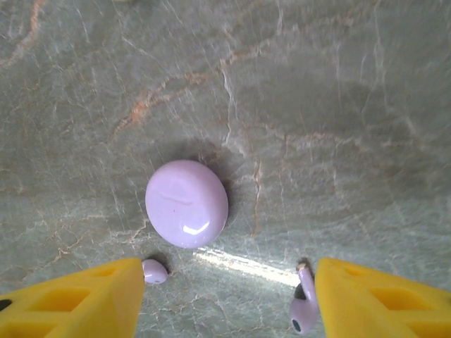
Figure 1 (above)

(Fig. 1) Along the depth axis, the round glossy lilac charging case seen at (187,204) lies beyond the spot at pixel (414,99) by 3.0 centimeters.
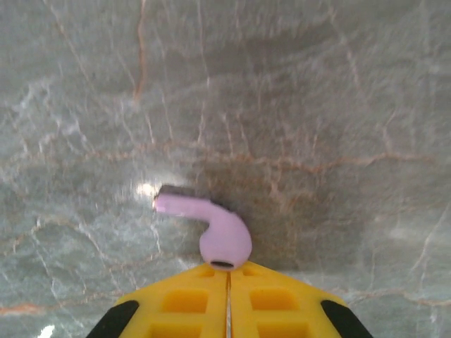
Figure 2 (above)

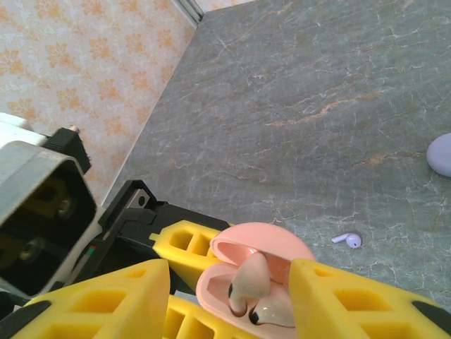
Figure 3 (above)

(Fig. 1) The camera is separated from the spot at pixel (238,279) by 16.2 centimeters.
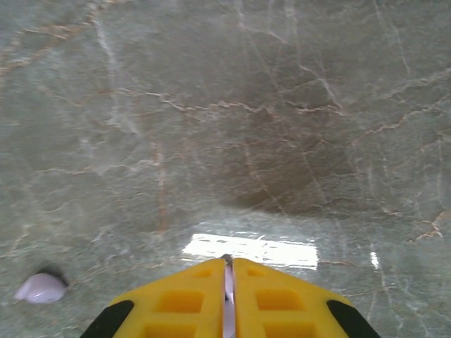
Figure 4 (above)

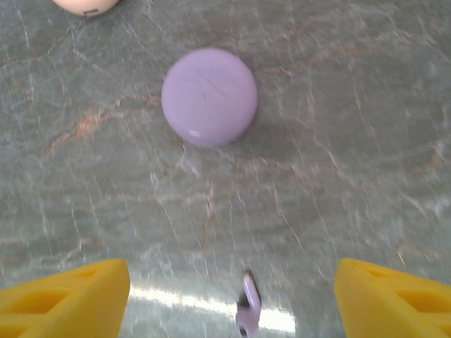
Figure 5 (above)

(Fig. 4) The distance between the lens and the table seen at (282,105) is 9.9 centimeters.
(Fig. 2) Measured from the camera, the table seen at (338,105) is 7.1 centimeters away.
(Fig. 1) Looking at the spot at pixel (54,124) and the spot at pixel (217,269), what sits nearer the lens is the spot at pixel (217,269).
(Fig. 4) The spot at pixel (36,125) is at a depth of 12.3 centimeters.
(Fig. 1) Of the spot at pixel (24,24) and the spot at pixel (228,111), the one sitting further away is the spot at pixel (24,24).
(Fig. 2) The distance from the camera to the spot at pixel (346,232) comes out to 8.6 centimeters.
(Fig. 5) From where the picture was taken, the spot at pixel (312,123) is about 15.2 centimeters away.
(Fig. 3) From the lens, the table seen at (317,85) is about 44.4 centimeters away.
